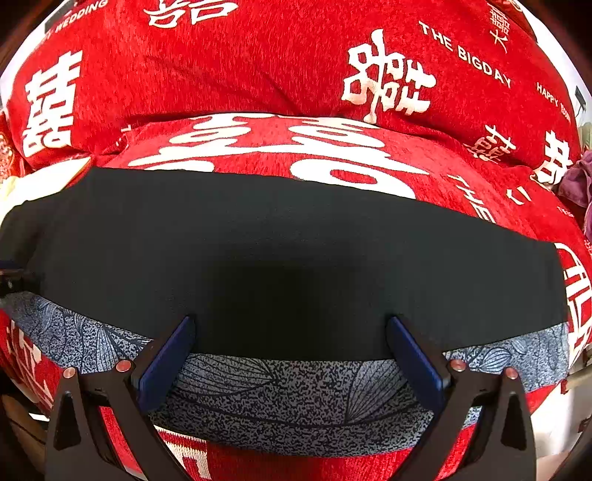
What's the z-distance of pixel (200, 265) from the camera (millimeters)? 134 millimeters.
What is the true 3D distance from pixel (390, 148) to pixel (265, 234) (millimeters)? 256 millimeters.
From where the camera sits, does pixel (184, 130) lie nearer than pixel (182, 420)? No.
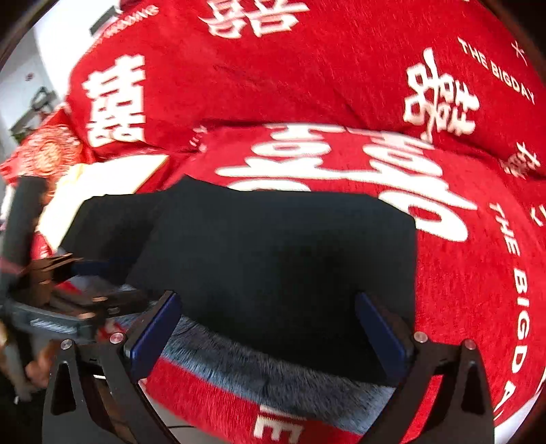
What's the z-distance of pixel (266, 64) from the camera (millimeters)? 313 millimeters.
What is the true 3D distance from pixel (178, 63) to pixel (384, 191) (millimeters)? 536 millimeters.
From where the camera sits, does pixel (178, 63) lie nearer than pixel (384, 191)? No.
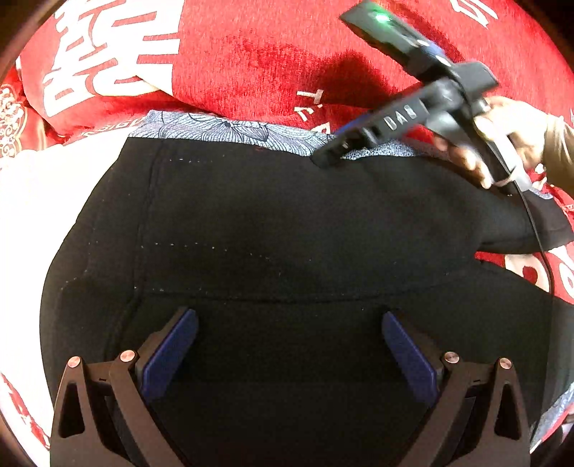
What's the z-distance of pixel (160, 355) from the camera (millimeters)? 71 millimeters.
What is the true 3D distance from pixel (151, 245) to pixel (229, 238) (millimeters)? 52 millimeters.
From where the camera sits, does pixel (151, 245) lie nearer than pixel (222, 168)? Yes.
